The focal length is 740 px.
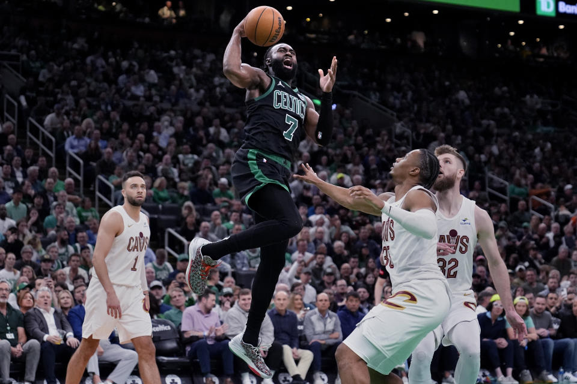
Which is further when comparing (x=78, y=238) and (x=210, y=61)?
(x=210, y=61)

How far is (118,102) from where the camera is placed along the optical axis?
766 inches

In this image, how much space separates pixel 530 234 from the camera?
64.5 ft

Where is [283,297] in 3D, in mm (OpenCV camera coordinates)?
(-85, 1745, 12320)

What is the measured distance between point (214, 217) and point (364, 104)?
38.3 ft

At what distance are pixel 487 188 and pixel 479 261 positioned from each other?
6.62 meters

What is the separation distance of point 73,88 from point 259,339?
1408 cm

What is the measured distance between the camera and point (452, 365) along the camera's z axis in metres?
13.1

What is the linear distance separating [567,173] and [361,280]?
1193 cm

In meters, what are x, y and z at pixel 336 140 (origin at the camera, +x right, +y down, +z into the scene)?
(1.41, -1.49, 21.64)

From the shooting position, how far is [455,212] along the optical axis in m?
7.11

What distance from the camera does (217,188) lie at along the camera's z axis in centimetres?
1719

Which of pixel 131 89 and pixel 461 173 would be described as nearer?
pixel 461 173

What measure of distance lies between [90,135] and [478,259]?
30.7 ft

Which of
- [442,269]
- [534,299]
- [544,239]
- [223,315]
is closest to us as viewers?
[442,269]

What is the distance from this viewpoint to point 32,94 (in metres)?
19.1

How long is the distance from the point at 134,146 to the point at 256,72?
11120 mm

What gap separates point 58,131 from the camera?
17516mm

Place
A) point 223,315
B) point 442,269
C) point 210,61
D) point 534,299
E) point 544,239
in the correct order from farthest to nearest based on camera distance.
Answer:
point 210,61, point 544,239, point 534,299, point 223,315, point 442,269

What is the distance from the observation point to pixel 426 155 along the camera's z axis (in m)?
5.85

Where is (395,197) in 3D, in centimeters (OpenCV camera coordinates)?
(87, 5, 602)

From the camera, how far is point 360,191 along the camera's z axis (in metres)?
5.39

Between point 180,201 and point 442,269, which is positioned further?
point 180,201
